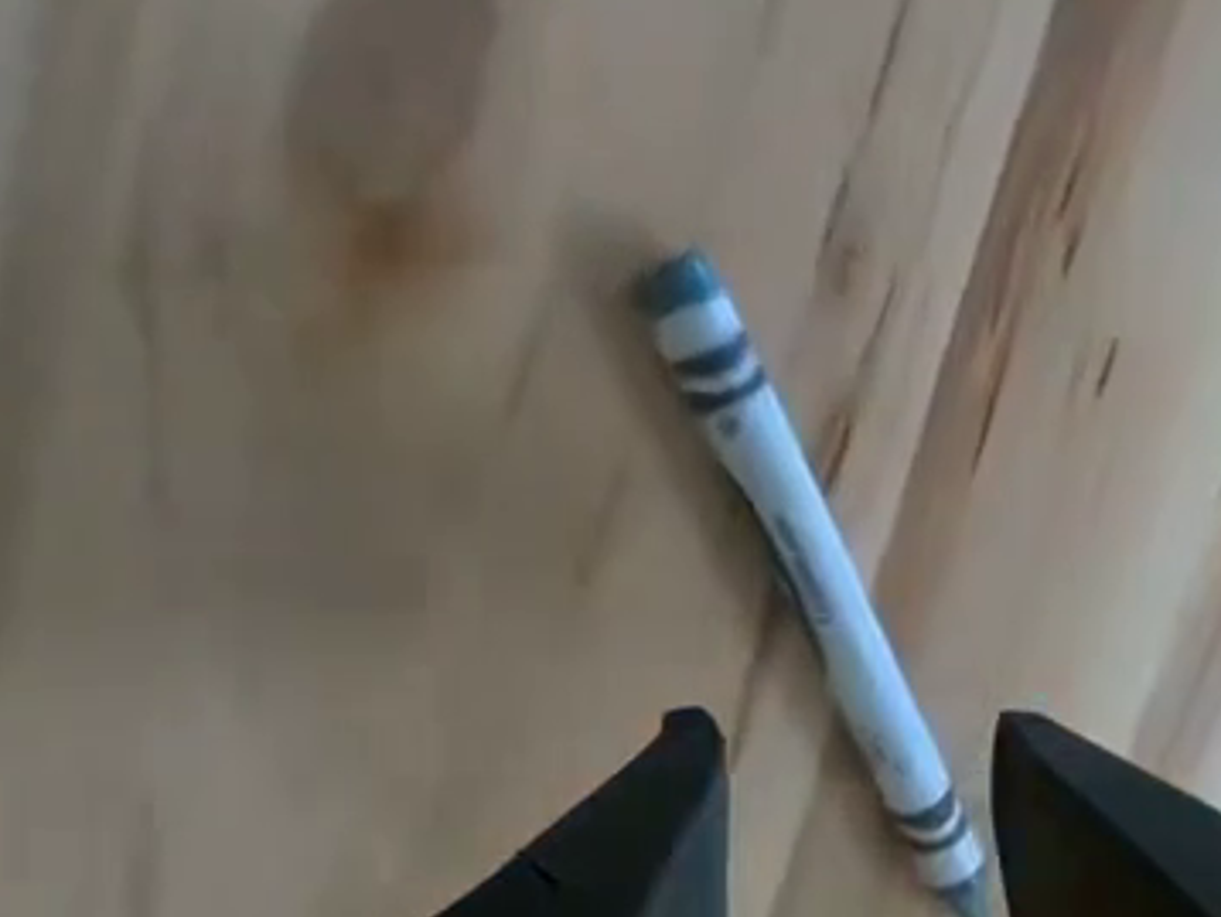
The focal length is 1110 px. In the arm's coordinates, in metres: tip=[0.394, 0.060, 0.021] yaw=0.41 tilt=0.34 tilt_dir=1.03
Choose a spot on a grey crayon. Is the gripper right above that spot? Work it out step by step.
Grey crayon: at (820, 601)
Going straight down, the gripper lands at: (802, 689)
Error right in the image ≈ 0.000 m
Error up in the image ≈ 0.011 m
Image right, in the arm's axes = (cos(yaw), sin(yaw)) = (cos(0.41), sin(0.41)) = (0.917, 0.399)
Image up, in the arm's axes = (-sin(yaw), cos(yaw)) = (-0.399, 0.917)
Move = error right × image right + error up × image up = 0.000 × (0.917, 0.399) + 0.011 × (-0.399, 0.917) = (-0.004, 0.010) m
New position = tip + move = (0.394, 0.060) + (-0.004, 0.010) = (0.390, 0.070) m
Distance to move = √((-0.004)² + 0.010²) = 0.011 m
Lined up (within 0.02 m)? 0.011 < 0.02, so yes
